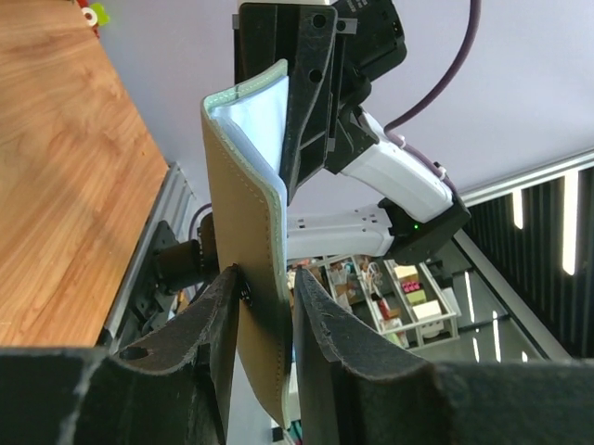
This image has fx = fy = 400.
What's the range from the camera to point (90, 208)? Tell me briefly.
Answer:
Roughly 44.5 cm from the viewpoint.
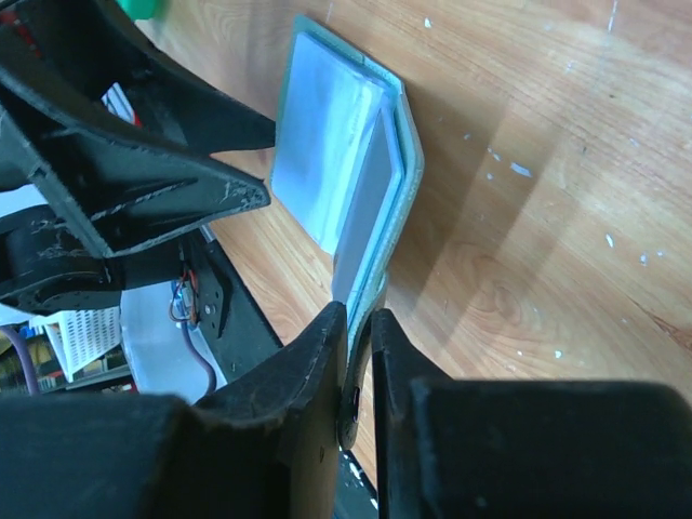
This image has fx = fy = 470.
What's the range from the camera to point (612, 57)? Tell me briefly.
Answer:
Roughly 12.5 cm from the viewpoint.
